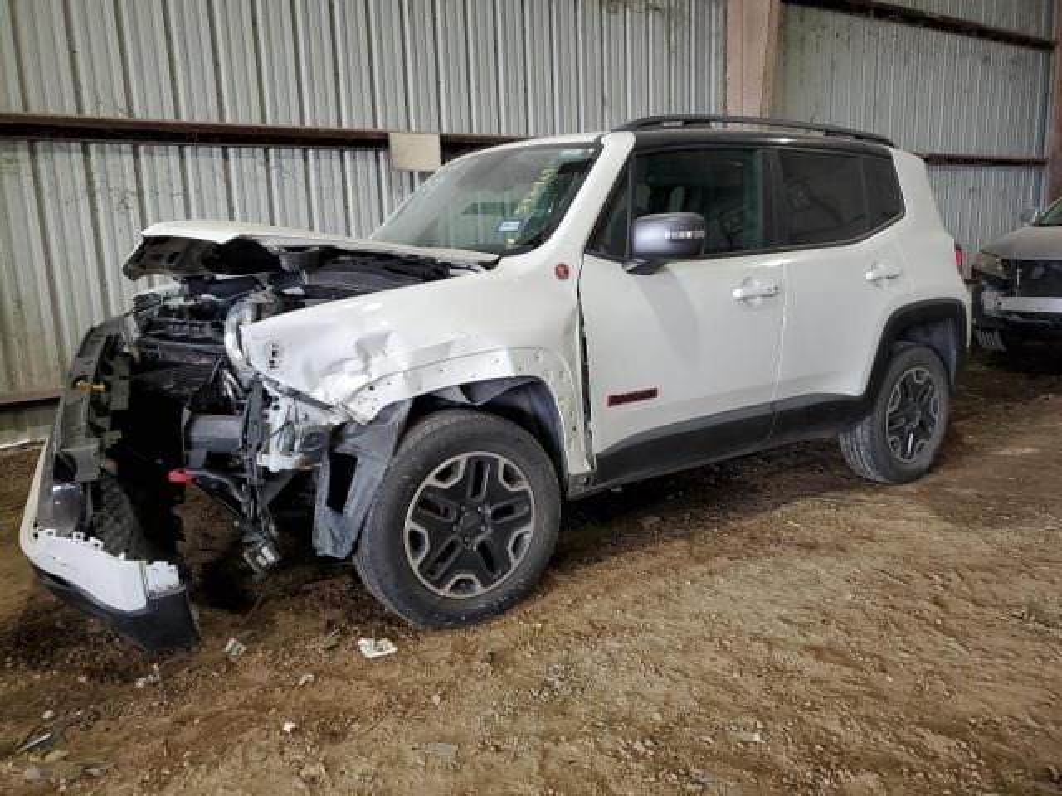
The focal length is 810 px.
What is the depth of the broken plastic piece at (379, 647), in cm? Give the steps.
Edge pixels: (358, 647), (397, 648)
Real span ≈ 13.7 cm
Span in pixels = √((397 - 358)² + (648 - 647)²) = 39 px
Depth = focal length · real span / span in pixels = 810 · 13.7 / 39 = 284.5 cm
